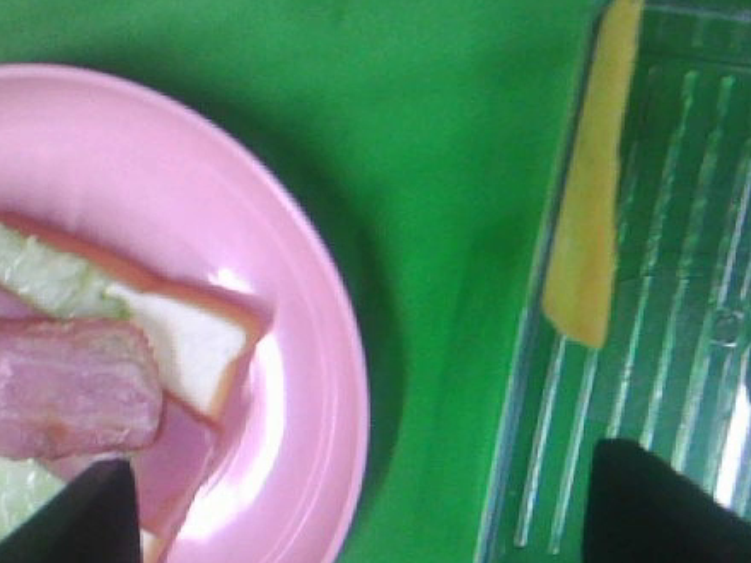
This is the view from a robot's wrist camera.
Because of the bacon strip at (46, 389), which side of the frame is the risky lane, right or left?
left
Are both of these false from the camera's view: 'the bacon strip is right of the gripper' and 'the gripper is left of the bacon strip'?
yes
